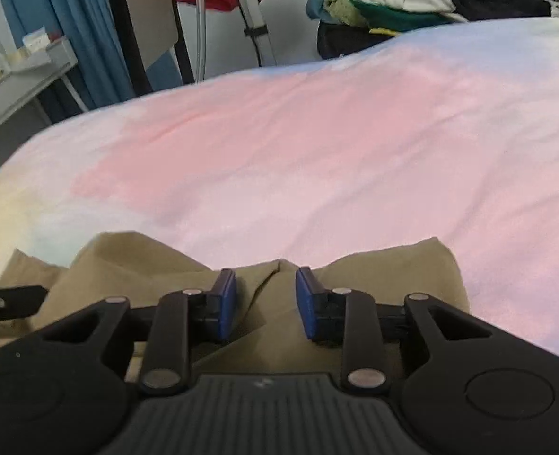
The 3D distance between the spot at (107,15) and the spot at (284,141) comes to 159.9 centimetres.
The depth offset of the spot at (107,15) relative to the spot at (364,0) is 43.6 centimetres.
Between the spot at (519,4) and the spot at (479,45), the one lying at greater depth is the spot at (519,4).
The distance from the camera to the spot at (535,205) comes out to 17.4 centimetres.
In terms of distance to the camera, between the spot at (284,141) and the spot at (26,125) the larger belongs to the spot at (26,125).
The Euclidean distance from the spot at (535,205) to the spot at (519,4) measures 99.6 centimetres.
